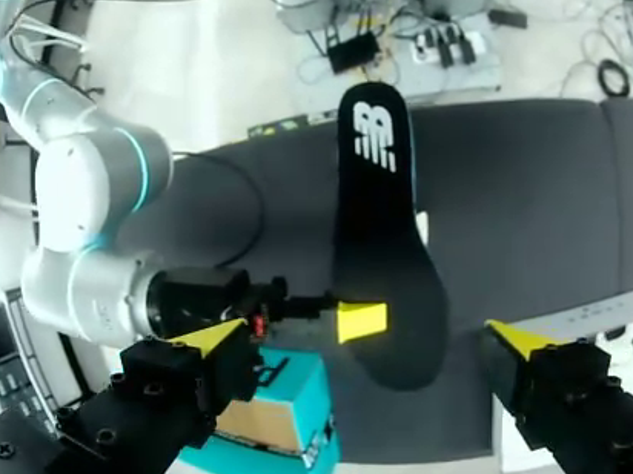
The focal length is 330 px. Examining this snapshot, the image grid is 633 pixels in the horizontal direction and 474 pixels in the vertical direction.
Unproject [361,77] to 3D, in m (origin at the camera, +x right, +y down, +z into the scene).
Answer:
(0.155, -0.595, 1.099)

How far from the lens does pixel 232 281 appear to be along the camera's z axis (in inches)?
9.91

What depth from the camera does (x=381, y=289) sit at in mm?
240

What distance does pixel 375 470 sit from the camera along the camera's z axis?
1124mm

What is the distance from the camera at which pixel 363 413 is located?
57.5cm

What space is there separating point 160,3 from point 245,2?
73.6 centimetres

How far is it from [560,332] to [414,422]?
33.1cm

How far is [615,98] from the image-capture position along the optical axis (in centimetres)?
33.9

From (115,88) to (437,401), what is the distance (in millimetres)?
2315

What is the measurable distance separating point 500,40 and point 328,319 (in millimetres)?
1262

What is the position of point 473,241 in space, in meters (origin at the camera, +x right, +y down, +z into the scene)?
(0.244, 0.011, 0.464)

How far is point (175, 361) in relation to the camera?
0.08 m

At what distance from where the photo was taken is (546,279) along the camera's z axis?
1.414 feet

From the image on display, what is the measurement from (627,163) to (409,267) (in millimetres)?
488

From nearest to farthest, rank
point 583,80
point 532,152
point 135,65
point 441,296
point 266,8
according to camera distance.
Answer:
point 441,296 < point 532,152 < point 583,80 < point 266,8 < point 135,65

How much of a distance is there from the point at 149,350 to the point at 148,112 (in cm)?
192.5

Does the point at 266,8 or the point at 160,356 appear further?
the point at 266,8

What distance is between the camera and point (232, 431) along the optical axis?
69.4 cm

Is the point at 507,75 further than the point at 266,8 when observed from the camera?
No

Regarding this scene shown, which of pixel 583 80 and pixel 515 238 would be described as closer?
pixel 515 238

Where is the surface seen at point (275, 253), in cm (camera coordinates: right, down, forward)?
(-7.3, 3.1, 57.7)

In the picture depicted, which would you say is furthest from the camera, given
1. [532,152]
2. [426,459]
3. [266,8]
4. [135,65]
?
[135,65]

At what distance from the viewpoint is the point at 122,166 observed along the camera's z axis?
0.924ft
